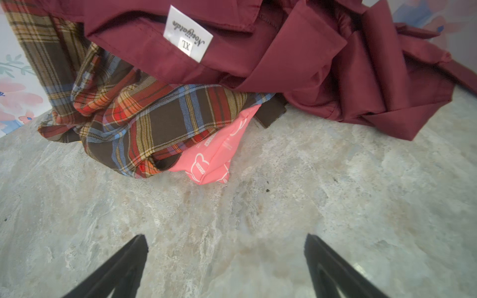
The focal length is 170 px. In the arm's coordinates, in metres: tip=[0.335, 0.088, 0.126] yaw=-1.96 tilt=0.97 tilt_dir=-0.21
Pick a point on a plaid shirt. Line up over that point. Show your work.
Plaid shirt: at (160, 119)
Spot straight below the gripper: (249, 241)
Error right in the picture: about -0.080 m
Error up in the picture: about 0.116 m
Picture right, in the arm's axes = (cos(yaw), sin(yaw)) = (cos(-1.96), sin(-1.96)) = (-0.379, -0.925)
Picture up, in the arm's axes = (-sin(yaw), cos(yaw)) = (0.925, -0.379)
Move = error right * picture right + error up * picture up = -0.080 * (-0.379, -0.925) + 0.116 * (0.925, -0.379) = (0.138, 0.030) m
New position = tip + move = (0.335, 0.088) + (0.138, 0.030) = (0.473, 0.118) m
Length of the move = sqrt(0.138^2 + 0.030^2) = 0.141 m
Already lined up (within 0.02 m)? 0.141 >= 0.02, so no
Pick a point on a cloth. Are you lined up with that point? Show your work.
Cloth: at (214, 157)
Spot straight below the gripper: (249, 241)
Error right in the picture: about -0.028 m
Error up in the picture: about 0.081 m
Picture right, in the arm's axes = (cos(yaw), sin(yaw)) = (cos(-1.96), sin(-1.96)) = (-0.379, -0.925)
Picture up, in the arm's axes = (-sin(yaw), cos(yaw)) = (0.925, -0.379)
Move = error right * picture right + error up * picture up = -0.028 * (-0.379, -0.925) + 0.081 * (0.925, -0.379) = (0.086, -0.005) m
New position = tip + move = (0.335, 0.088) + (0.086, -0.005) = (0.421, 0.083) m
Length of the move = sqrt(0.086^2 + (-0.005)^2) = 0.086 m
Lined up (within 0.02 m)? 0.086 >= 0.02, so no
